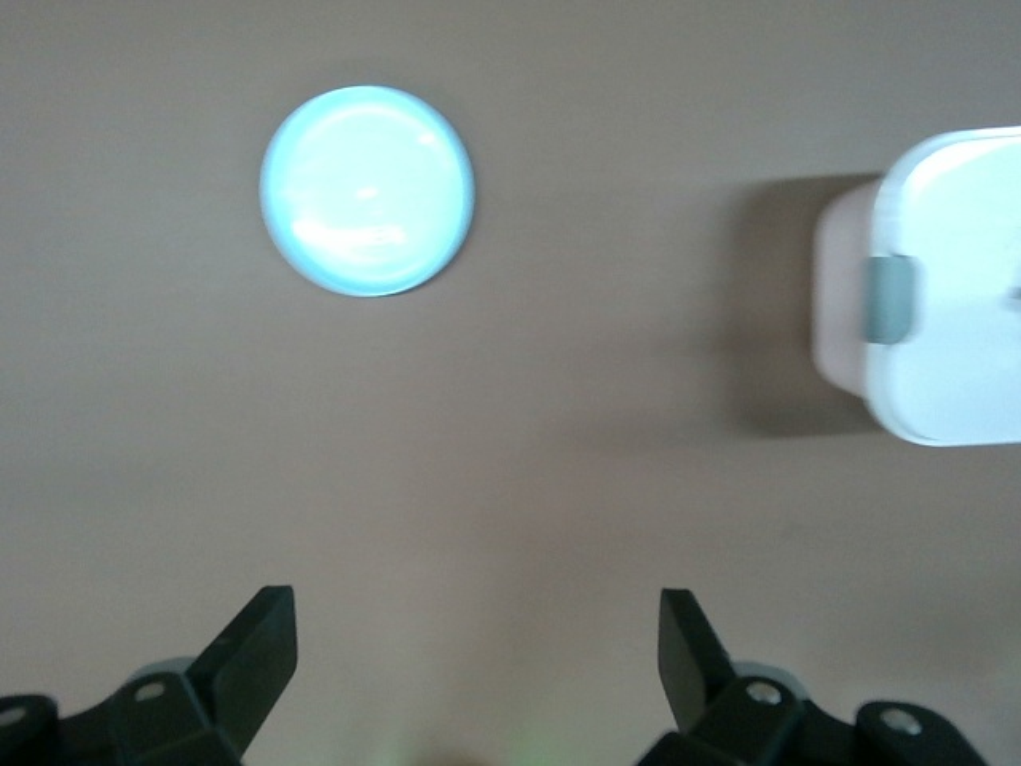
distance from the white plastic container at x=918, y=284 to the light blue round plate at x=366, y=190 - 47 cm
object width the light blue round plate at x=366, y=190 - 19 cm
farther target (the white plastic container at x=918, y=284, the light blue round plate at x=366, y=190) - the light blue round plate
